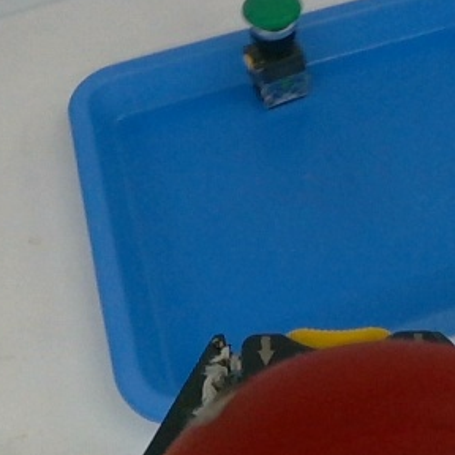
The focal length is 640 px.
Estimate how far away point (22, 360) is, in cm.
35.7
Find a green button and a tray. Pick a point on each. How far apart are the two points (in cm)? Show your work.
Green button: pixel (272, 10), depth ≈ 39.3 cm
Tray: pixel (454, 184), depth ≈ 40.0 cm
Gap in the image plane ≈ 15.7 cm
Depth gap = 40.0 − 39.3 = 0.7 cm
Distance = √(gap in the image plane² + depth gap²) = √(15.7² + 0.7²) = 15.7 cm
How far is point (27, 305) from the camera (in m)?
0.376
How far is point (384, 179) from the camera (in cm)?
40.6
